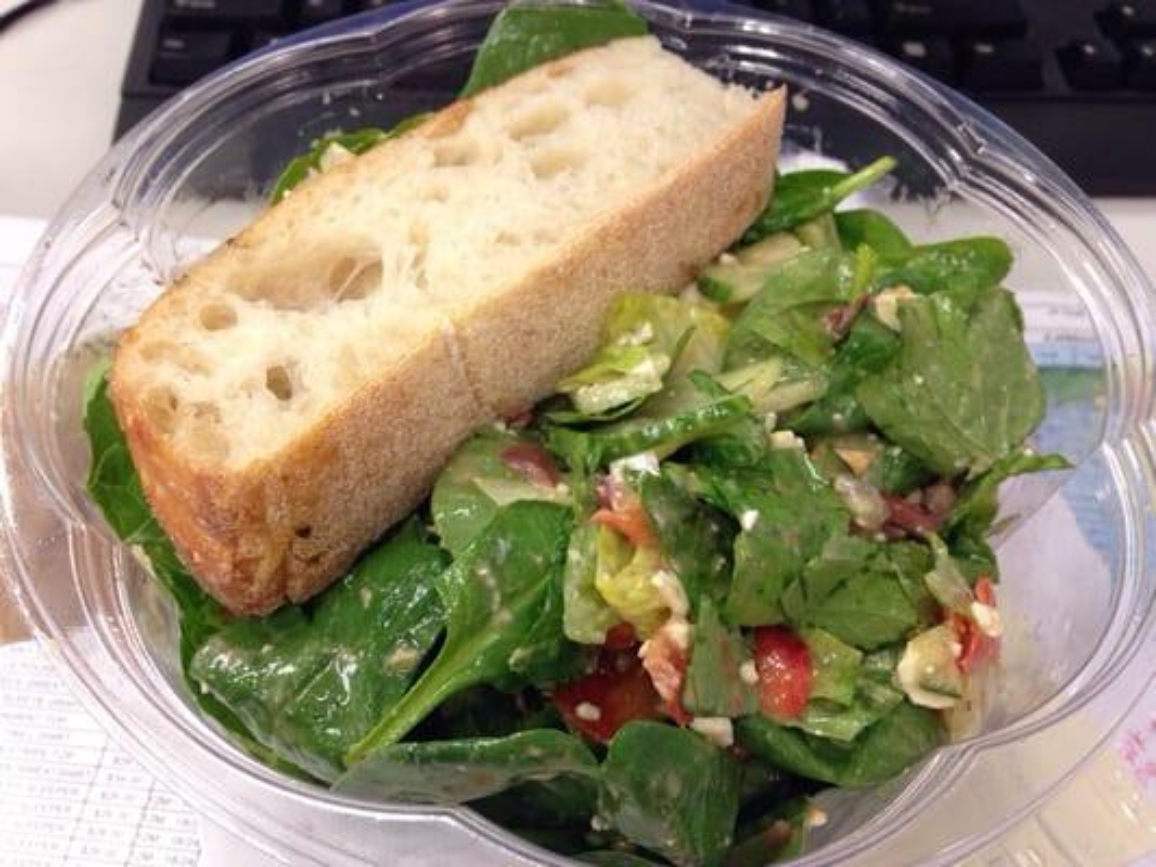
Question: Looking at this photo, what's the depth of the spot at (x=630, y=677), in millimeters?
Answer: around 305 millimeters

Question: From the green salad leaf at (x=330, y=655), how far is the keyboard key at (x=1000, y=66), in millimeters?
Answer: around 235 millimeters

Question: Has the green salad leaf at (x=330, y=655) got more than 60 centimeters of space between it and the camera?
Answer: no

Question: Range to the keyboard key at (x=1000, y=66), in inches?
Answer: around 18.2 inches

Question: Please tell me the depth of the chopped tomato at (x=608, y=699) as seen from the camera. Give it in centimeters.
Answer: around 30.4 centimeters

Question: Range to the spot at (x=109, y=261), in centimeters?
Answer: around 34.9 centimeters

